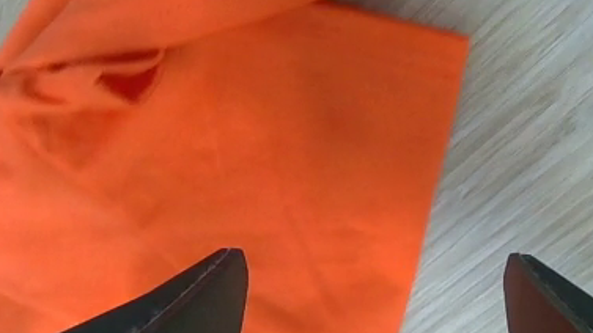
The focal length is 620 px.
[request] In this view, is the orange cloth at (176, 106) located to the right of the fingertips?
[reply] nope
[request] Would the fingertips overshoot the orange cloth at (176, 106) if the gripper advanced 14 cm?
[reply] yep
